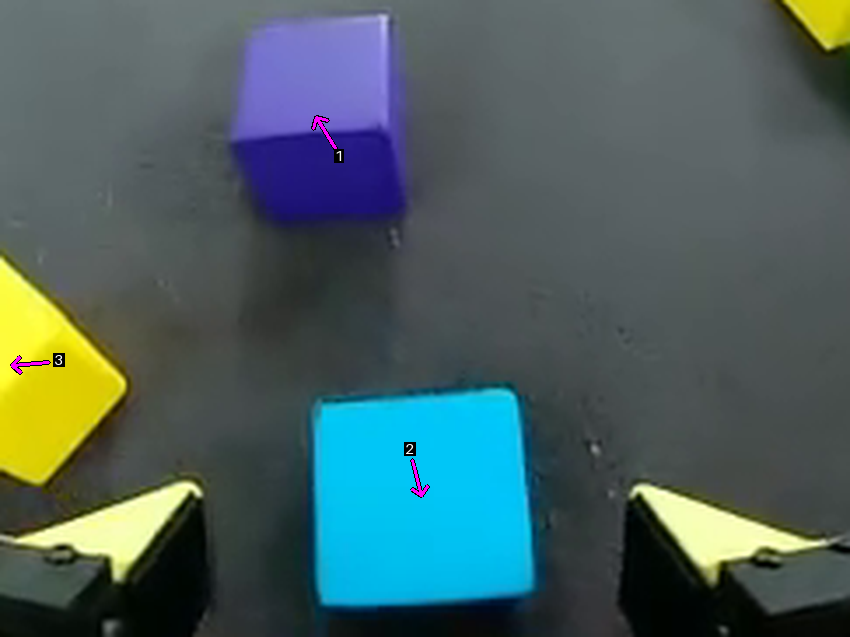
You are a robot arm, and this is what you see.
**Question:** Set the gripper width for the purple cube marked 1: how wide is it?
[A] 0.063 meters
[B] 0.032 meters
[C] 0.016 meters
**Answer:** [B] 0.032 meters

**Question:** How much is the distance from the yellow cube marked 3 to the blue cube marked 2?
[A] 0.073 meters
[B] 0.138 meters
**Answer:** [A] 0.073 meters

